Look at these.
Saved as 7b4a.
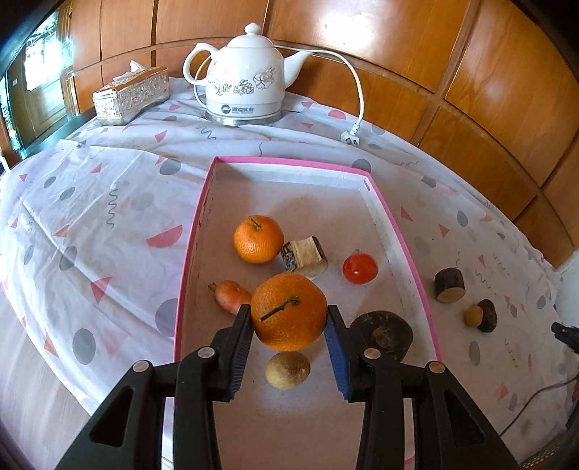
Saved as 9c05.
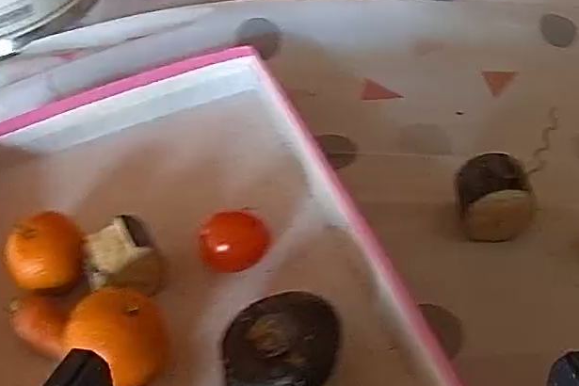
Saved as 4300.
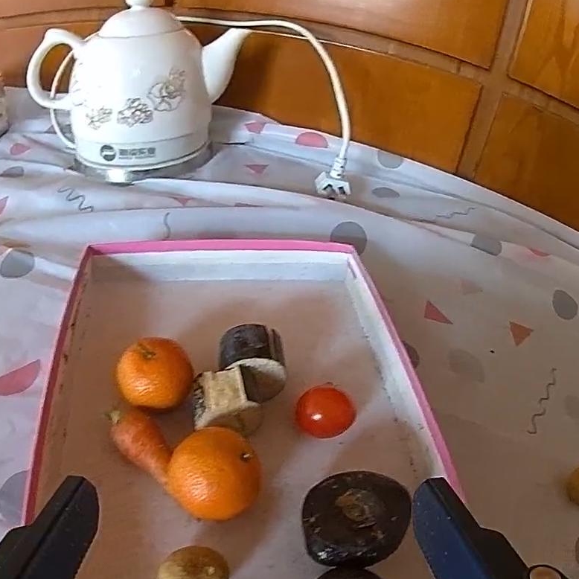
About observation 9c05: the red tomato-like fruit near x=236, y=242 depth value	24.3 cm.
